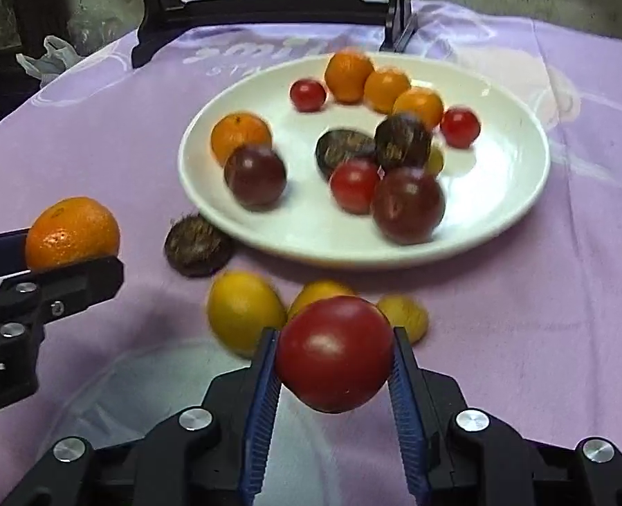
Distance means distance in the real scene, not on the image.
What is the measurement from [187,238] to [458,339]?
160 mm

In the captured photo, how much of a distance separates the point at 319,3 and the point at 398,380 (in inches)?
18.69

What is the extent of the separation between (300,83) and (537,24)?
358 mm

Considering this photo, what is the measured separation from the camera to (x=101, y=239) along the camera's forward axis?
155 millimetres

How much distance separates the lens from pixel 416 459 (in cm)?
7.4

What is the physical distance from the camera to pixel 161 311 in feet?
0.761

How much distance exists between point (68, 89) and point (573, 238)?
572 millimetres

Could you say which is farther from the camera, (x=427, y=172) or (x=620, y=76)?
(x=620, y=76)

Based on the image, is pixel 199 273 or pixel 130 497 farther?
pixel 199 273

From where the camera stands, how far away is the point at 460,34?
444 millimetres

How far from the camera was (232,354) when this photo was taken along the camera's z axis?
209 millimetres

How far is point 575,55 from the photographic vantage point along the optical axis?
0.382m

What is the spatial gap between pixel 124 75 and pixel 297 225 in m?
0.391

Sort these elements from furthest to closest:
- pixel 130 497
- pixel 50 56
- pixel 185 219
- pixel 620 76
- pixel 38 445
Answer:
pixel 50 56 → pixel 620 76 → pixel 185 219 → pixel 38 445 → pixel 130 497

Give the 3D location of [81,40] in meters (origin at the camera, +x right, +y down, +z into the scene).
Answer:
(-0.872, -0.775, 1.281)

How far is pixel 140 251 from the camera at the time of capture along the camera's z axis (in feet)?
0.868

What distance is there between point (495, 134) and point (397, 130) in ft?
0.359

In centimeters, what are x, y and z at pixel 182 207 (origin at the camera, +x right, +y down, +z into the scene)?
(-9.1, -3.1, 29.0)

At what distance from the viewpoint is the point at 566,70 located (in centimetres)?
35.8

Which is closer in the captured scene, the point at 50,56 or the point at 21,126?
the point at 21,126

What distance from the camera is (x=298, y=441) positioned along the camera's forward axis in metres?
0.176

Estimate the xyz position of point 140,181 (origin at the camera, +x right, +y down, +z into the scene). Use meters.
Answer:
(-0.135, -0.056, 0.316)

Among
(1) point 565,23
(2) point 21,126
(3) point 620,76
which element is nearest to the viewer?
(3) point 620,76
